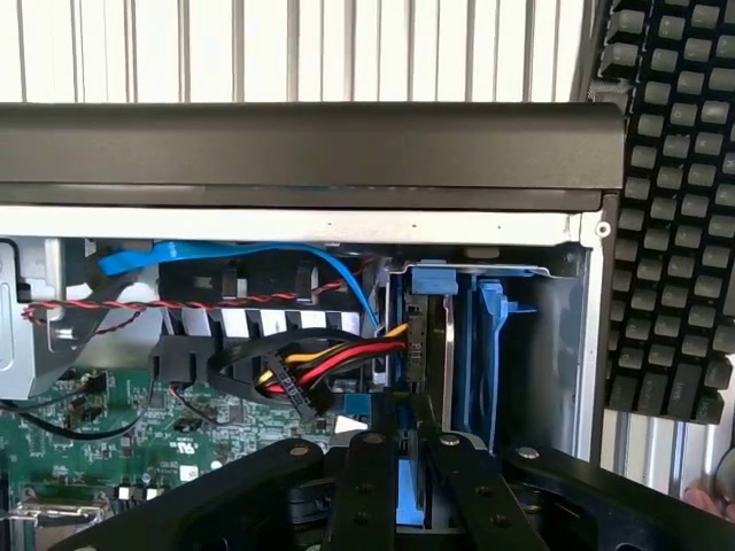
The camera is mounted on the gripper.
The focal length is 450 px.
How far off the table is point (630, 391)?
1.3 inches.
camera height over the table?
12.9 inches.
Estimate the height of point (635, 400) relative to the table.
1.2 inches.
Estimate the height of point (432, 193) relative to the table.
6.9 inches.
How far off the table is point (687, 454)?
0.0 inches.
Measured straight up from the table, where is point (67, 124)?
6.9 inches.
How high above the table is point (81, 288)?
6.0 inches.
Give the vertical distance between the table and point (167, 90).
0.0 inches.
